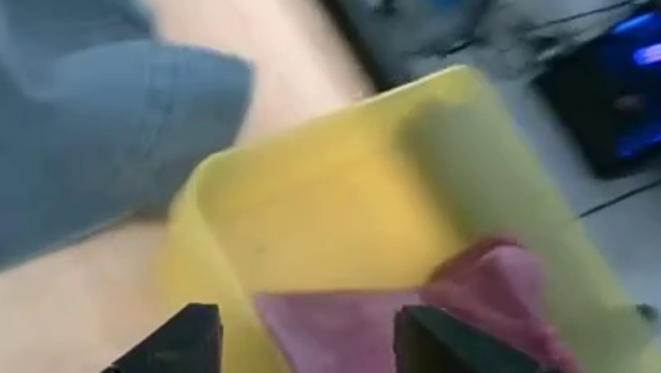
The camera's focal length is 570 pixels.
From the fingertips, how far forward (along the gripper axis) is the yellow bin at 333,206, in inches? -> 7.1 inches
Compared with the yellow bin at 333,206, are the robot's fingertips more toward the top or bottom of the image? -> bottom
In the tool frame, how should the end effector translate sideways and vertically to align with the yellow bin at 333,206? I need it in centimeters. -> right 3.0 centimeters / down 4.2 centimeters
